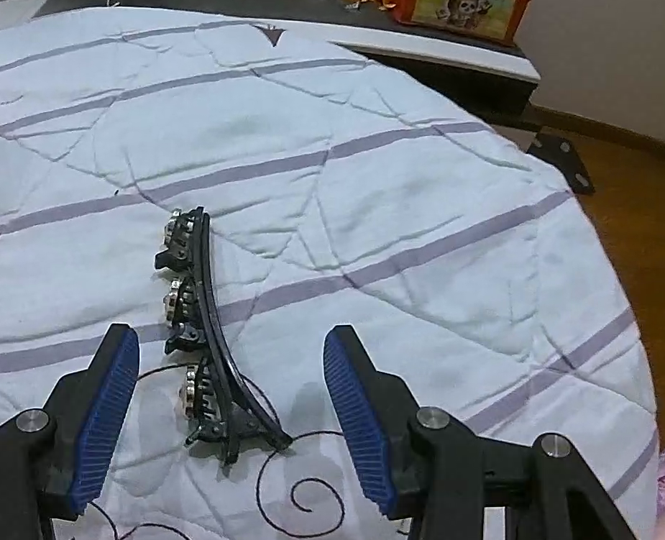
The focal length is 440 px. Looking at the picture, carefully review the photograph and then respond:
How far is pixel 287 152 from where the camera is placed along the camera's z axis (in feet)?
0.636

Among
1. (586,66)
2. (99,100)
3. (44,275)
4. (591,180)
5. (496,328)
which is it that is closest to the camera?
(44,275)

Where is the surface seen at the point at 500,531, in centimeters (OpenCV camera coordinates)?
(6.3, 9.0, 12.7)

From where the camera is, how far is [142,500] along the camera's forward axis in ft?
0.367

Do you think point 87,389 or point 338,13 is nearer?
point 87,389

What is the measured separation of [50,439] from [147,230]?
10.8cm

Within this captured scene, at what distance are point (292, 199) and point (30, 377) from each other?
0.402ft

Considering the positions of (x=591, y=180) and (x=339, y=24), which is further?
(x=591, y=180)

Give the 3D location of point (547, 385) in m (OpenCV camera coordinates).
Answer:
(0.087, 0.046, 0.158)

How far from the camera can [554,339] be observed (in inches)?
6.62

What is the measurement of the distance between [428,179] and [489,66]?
871 millimetres

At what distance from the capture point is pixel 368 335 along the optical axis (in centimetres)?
15.6

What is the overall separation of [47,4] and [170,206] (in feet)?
3.404

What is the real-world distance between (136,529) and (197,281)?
84mm

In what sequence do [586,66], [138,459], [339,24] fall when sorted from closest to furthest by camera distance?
[138,459], [339,24], [586,66]

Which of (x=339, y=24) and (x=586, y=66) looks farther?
(x=586, y=66)

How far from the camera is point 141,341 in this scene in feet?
0.452

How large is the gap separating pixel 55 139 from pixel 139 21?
11.9cm

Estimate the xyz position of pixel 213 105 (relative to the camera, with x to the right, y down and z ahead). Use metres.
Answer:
(-0.057, -0.081, 0.202)

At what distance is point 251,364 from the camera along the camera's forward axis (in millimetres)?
142

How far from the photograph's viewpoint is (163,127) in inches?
7.45

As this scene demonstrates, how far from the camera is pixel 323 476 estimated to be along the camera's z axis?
0.420 feet

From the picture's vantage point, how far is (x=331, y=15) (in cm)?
88.1
